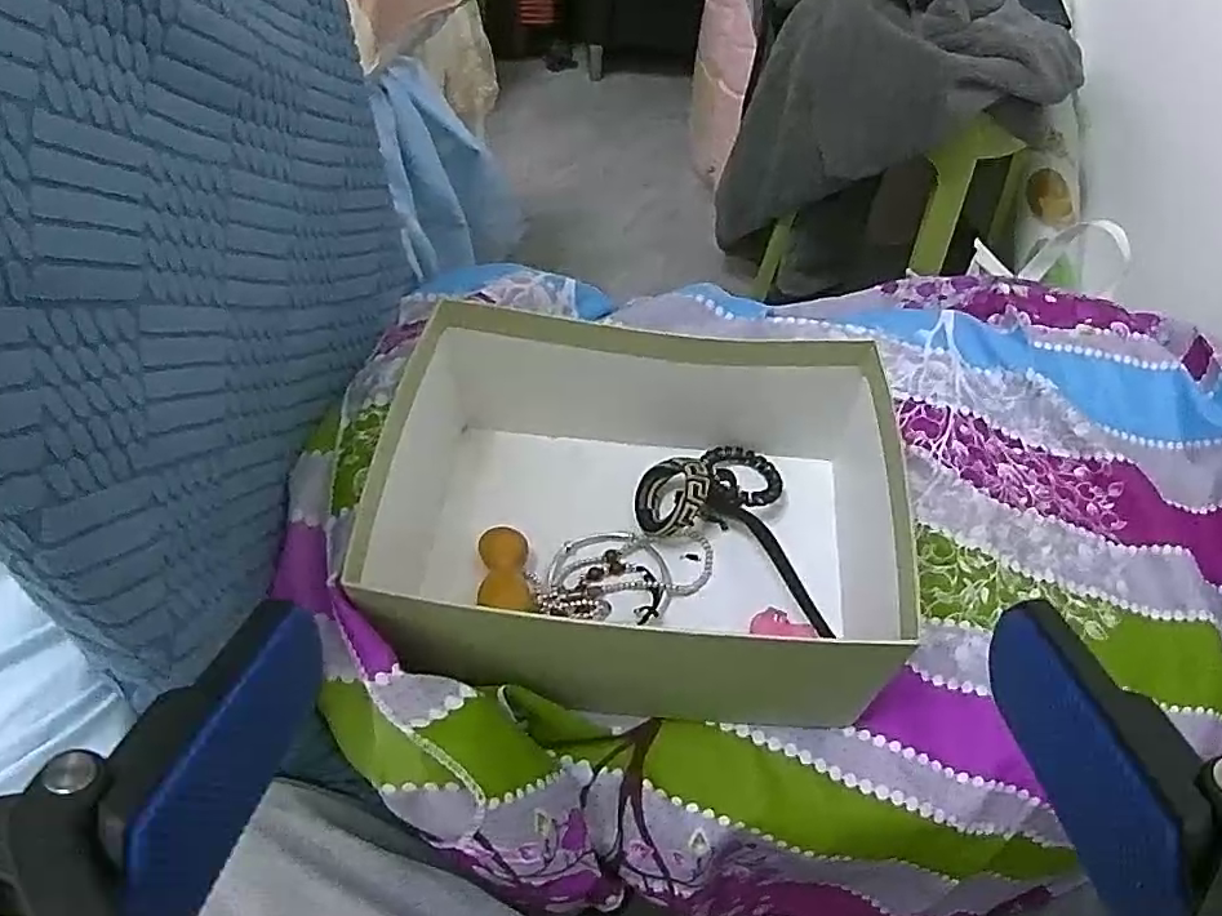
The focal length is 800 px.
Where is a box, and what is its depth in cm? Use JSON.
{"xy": [523, 418], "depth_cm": 48.7}
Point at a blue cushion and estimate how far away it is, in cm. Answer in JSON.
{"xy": [172, 209], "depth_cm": 25.4}
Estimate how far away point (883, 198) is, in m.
1.069
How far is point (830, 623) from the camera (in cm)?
41.9
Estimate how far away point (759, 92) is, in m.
1.024
